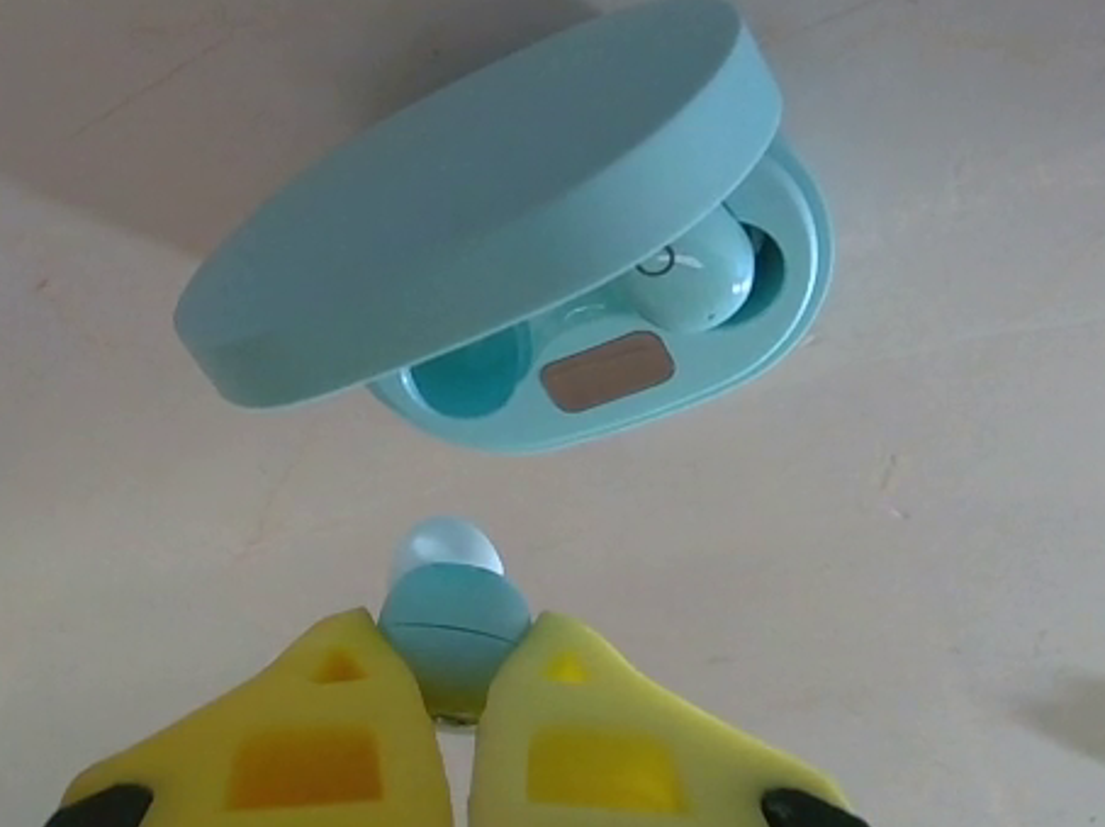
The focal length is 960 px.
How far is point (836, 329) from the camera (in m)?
0.129
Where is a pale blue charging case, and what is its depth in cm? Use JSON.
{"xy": [436, 266], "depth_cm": 7.1}
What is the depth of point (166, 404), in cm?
15.4
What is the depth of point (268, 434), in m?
0.155
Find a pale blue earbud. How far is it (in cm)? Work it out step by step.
Location: (690, 285)
Endpoints: (645, 319), (751, 242)
Apparent size = √((751 - 645)² + (319 - 242)²) = 131 px
Real size ≈ 1.4 cm
Depth = focal length · real size / apparent size = 960 · 1.4 / 131 = 10.3 cm
